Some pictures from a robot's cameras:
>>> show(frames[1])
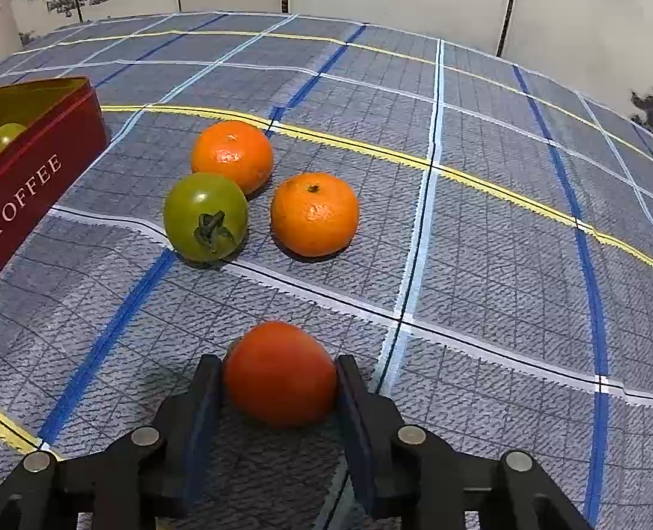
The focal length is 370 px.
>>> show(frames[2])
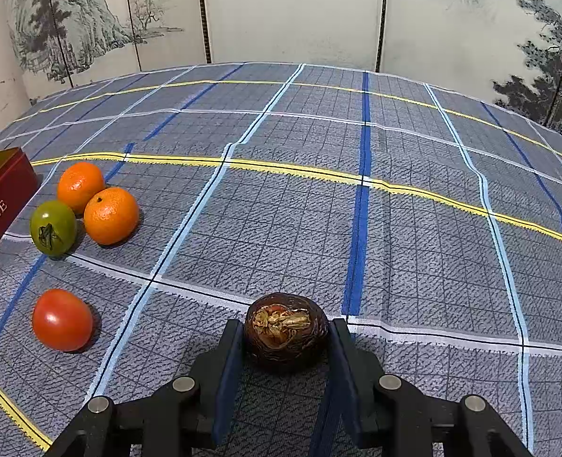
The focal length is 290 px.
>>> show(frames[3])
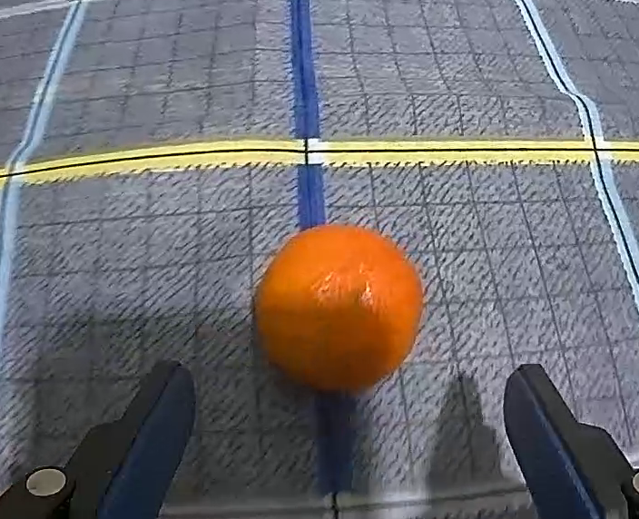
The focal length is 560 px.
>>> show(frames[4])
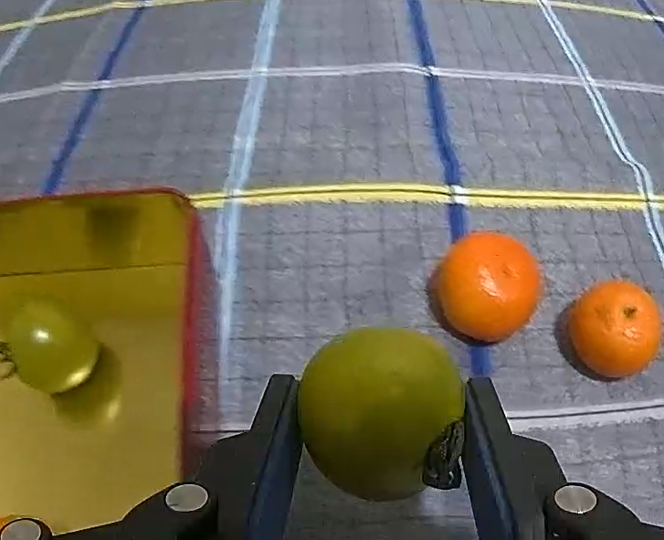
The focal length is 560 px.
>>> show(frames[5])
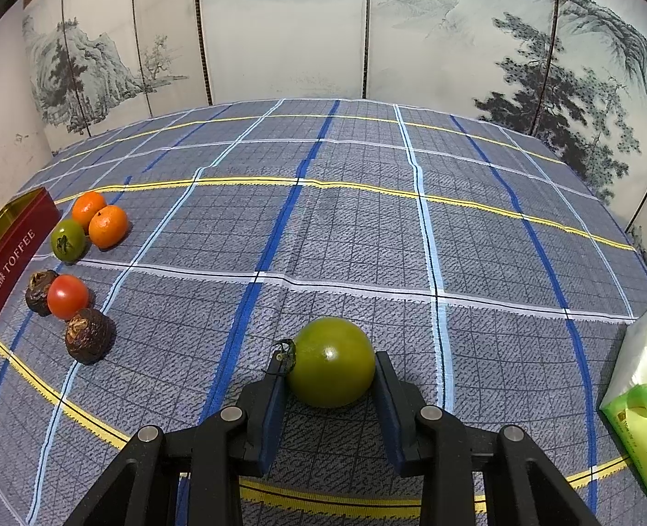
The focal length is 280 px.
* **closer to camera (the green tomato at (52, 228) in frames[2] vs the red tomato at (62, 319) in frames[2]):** the red tomato
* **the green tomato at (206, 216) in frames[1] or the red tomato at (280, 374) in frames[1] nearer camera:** the red tomato
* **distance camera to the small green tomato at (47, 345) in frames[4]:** 184 millimeters
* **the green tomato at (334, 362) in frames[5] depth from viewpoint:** 94 millimeters
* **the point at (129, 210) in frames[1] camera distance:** 168 millimeters
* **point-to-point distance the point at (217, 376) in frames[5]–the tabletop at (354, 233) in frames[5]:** 122 millimeters
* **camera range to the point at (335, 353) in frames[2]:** 94 millimeters
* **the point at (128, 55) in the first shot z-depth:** 337 millimeters
